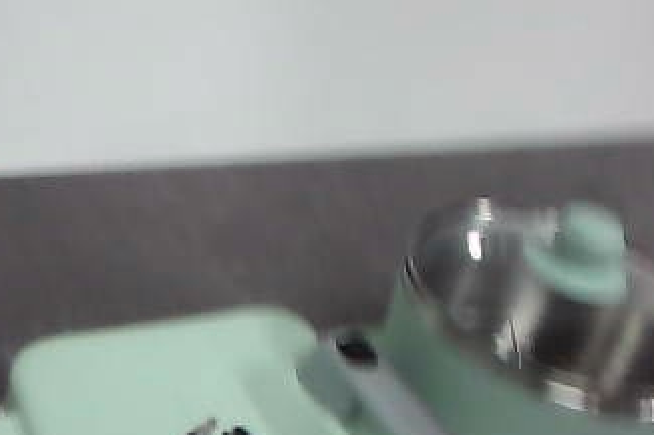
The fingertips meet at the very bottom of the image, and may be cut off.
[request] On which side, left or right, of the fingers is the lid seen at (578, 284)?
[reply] right
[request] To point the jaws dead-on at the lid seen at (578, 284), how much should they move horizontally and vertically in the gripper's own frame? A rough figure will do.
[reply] 17 cm right, 10 cm down
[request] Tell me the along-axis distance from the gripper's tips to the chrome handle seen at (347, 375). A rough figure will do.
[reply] around 25 cm
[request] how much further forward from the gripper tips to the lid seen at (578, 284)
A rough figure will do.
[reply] around 28 cm
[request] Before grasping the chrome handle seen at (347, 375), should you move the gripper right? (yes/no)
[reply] yes
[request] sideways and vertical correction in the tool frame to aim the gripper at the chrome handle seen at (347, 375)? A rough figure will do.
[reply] 6 cm right, 13 cm down
